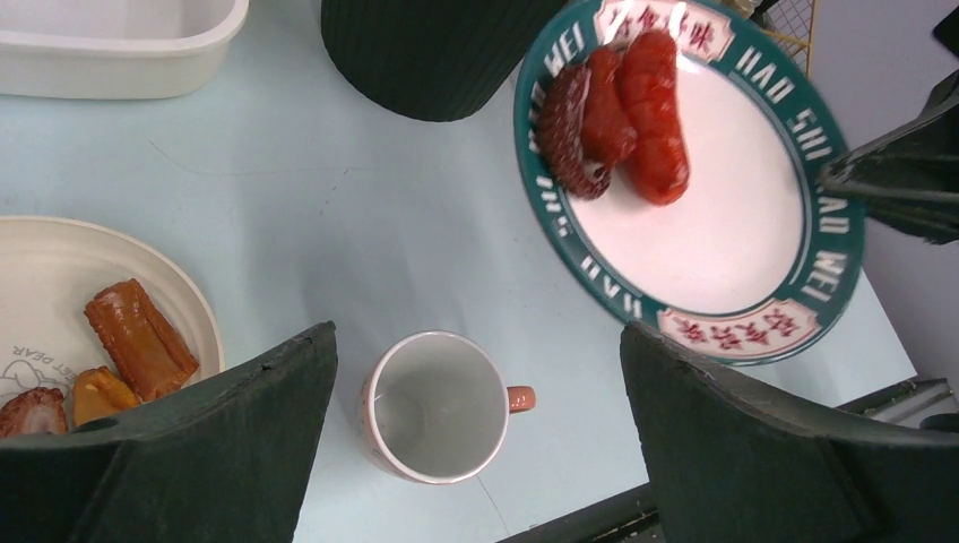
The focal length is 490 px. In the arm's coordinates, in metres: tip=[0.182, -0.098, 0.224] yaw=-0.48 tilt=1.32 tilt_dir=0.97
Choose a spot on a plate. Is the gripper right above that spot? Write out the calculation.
Plate: pixel (727, 266)
Going straight down, the gripper lands at: (349, 423)
Error right in the picture ≈ 0.135 m
Error up in the picture ≈ 0.052 m
Picture right, in the arm's axes = (cos(yaw), sin(yaw)) = (cos(-0.48), sin(-0.48)) = (0.887, -0.462)
Picture up, in the arm's axes = (-sin(yaw), cos(yaw)) = (0.462, 0.887)
Move = error right × picture right + error up × picture up = 0.135 × (0.887, -0.462) + 0.052 × (0.462, 0.887) = (0.144, -0.016) m
Goal = tip + move = (0.182, -0.098) + (0.144, -0.016) = (0.326, -0.114) m
Length of the move = √(0.144² + (-0.016)²) = 0.145 m
Lined up (within 0.02 m)? 0.145 ≥ 0.02, so no
